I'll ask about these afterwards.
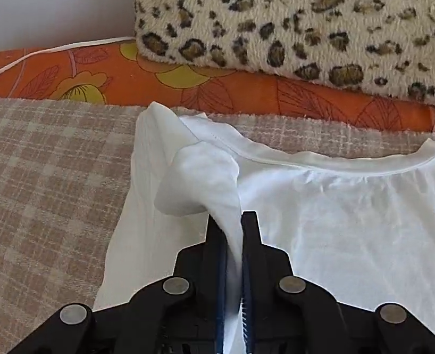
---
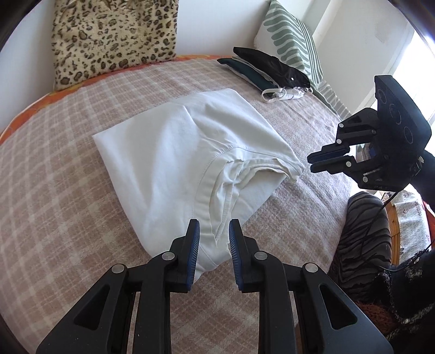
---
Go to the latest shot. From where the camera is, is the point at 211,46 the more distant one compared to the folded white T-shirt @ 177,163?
Yes.

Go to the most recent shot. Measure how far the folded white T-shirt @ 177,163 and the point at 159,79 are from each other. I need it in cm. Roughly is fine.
27

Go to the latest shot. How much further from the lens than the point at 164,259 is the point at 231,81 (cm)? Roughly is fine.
31

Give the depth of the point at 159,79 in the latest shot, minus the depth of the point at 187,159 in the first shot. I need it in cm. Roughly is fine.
18

